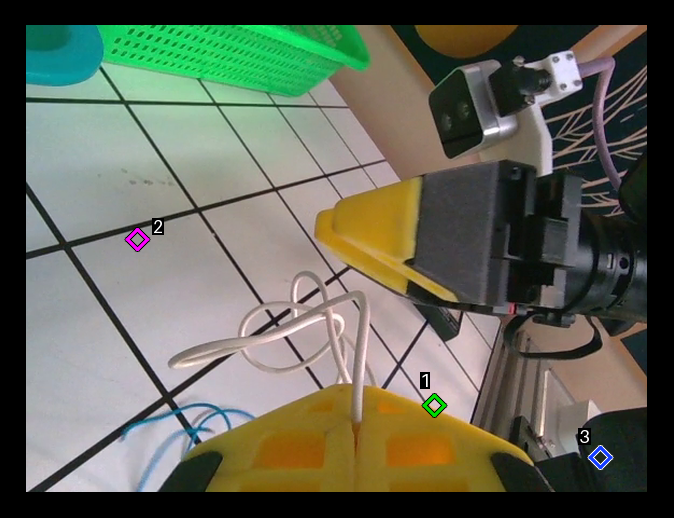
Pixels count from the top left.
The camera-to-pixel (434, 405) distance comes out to 0.400 meters.
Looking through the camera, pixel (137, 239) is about 0.267 meters away.
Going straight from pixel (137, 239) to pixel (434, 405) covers 0.295 meters.
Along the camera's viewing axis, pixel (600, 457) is 0.354 meters out.
